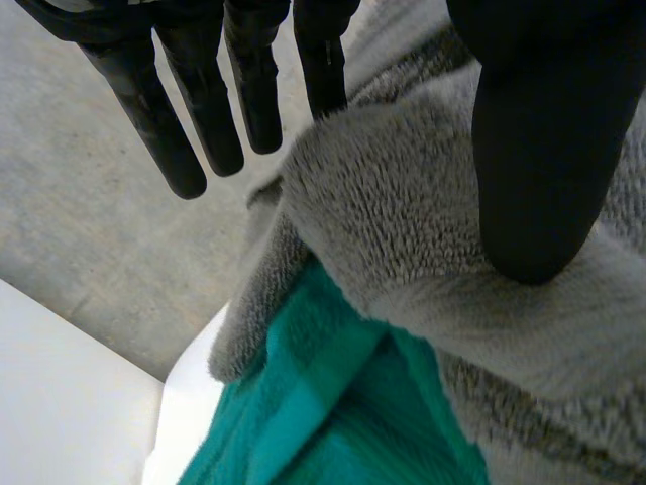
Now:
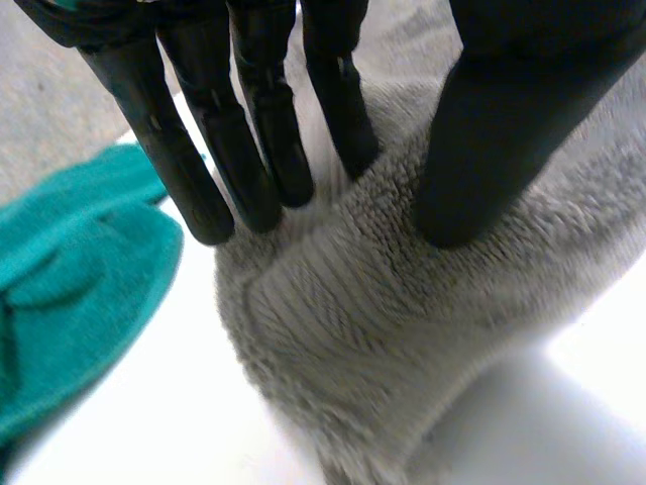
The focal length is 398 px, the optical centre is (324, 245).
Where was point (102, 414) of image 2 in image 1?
out of view
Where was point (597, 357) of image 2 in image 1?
out of view
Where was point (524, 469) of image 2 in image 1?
out of view
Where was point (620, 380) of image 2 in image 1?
out of view
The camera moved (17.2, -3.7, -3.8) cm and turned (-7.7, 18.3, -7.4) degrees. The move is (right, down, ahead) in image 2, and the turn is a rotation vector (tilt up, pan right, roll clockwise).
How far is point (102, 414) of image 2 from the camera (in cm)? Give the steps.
In image 1: out of view, so can't triangulate
Estimated depth ~ 16.7 cm
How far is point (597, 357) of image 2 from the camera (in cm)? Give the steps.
In image 1: out of view, so can't triangulate
Estimated depth ~ 10.7 cm
